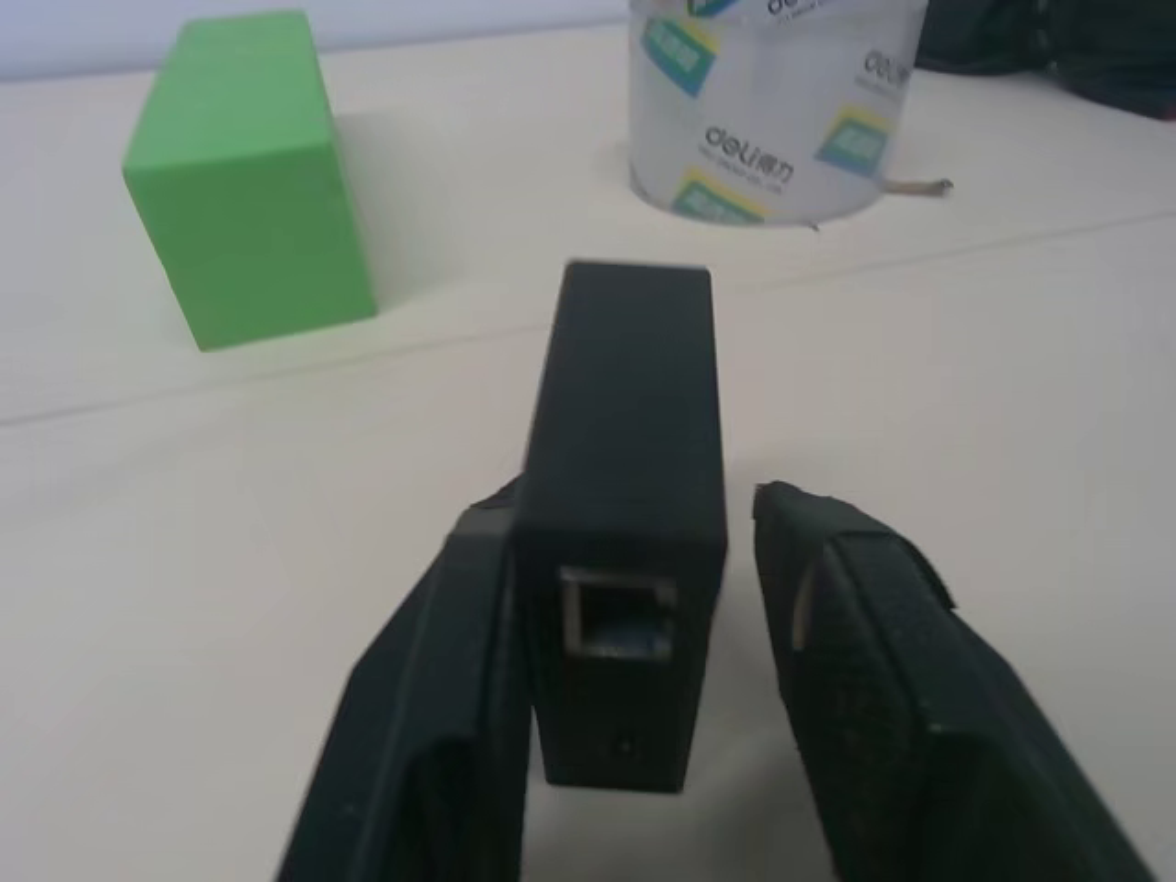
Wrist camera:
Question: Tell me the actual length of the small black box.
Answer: 6.6 centimeters

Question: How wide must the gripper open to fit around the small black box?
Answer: 1.9 centimeters

